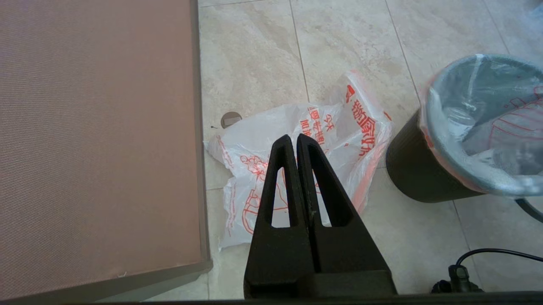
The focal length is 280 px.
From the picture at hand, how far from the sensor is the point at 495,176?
434 millimetres

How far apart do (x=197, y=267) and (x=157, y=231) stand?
0.577 feet

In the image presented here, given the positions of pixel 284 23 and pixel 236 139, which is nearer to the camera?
pixel 236 139

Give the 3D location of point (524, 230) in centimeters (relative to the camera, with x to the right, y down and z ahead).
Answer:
(62.4, 18.2, 67.5)

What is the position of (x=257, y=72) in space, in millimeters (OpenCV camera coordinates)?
(-41, -250, 821)

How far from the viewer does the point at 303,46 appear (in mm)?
854

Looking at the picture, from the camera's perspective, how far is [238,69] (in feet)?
2.706

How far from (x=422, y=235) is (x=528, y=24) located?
748 mm

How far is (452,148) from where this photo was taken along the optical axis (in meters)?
0.443

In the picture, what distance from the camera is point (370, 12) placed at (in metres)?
0.892

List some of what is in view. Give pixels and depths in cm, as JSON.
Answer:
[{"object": "bin", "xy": [417, 178], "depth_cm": 58.4}]

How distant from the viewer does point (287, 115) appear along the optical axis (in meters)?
0.719

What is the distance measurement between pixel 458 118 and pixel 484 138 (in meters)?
0.060

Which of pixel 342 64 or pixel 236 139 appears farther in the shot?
pixel 342 64

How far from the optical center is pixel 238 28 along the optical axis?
2.881 feet

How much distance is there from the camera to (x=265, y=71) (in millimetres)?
823

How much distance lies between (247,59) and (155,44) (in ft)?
1.162

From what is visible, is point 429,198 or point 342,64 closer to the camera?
point 429,198
